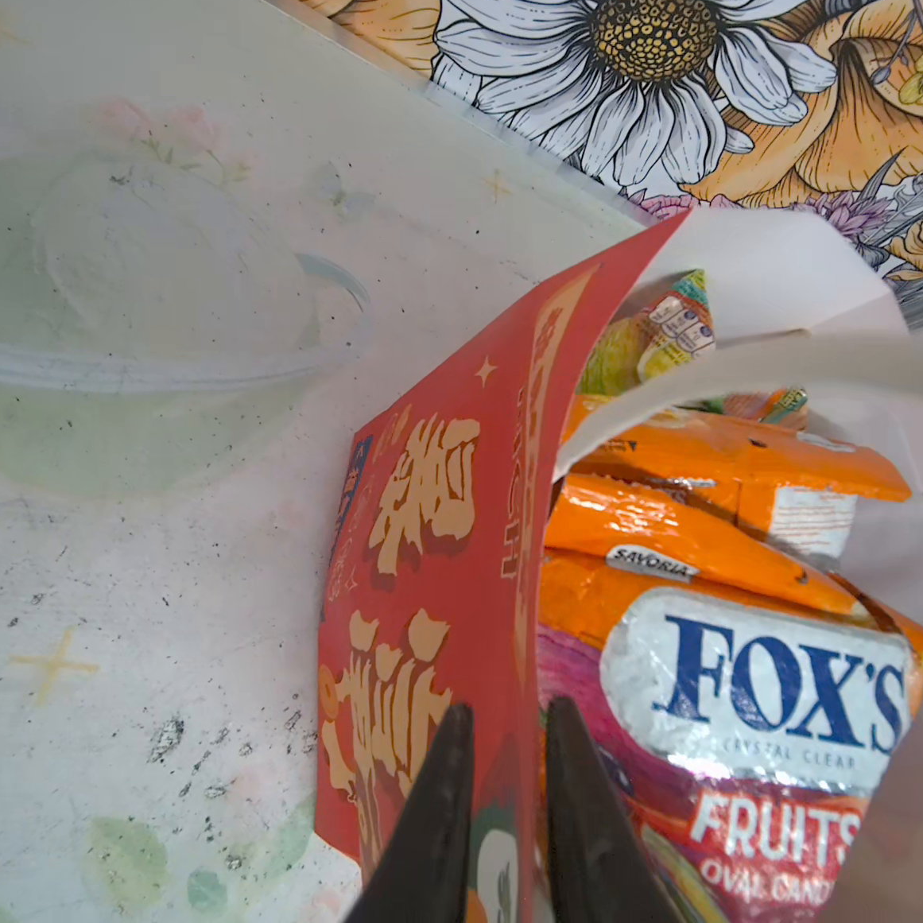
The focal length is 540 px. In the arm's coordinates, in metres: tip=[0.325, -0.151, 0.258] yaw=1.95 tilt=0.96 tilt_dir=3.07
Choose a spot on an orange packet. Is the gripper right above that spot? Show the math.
Orange packet: pixel (614, 520)
Going straight down, the gripper lands at: (508, 738)
Offset right in the picture: about 0.026 m
Offset up in the picture: about 0.039 m
Picture right, in the arm's axes = (cos(yaw), sin(yaw)) = (cos(1.95), sin(1.95)) = (-0.370, 0.929)
Picture up, in the arm's axes = (-sin(yaw), cos(yaw)) = (-0.929, -0.370)
Move = offset right * picture right + offset up * picture up = 0.026 * (-0.370, 0.929) + 0.039 * (-0.929, -0.370) = (-0.046, 0.010) m
Goal = tip + move = (0.325, -0.151) + (-0.046, 0.010) = (0.279, -0.141) m
Length of the move = sqrt((-0.046)^2 + 0.010^2) = 0.047 m
Lined up (within 0.02 m)? 0.047 >= 0.02, so no
